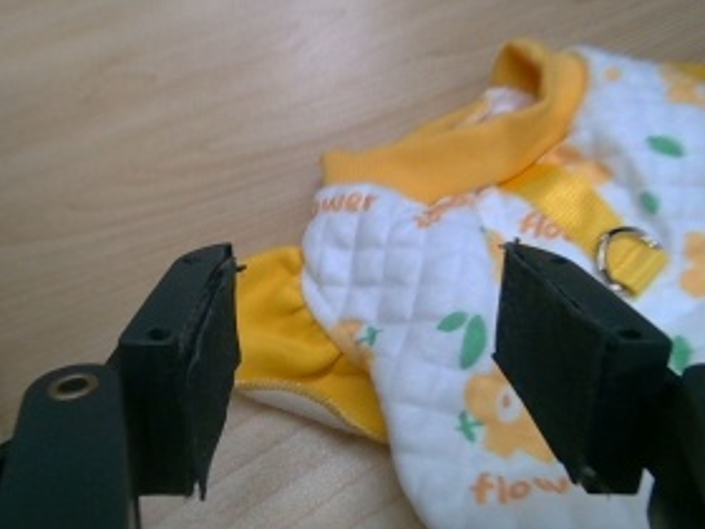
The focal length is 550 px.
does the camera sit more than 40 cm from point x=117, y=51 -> no
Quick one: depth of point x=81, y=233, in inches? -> 7.2 in
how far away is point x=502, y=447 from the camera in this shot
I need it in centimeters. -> 13.7 cm
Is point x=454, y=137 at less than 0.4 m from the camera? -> yes
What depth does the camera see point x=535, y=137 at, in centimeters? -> 19.3 cm
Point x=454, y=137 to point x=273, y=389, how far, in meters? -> 0.104 m
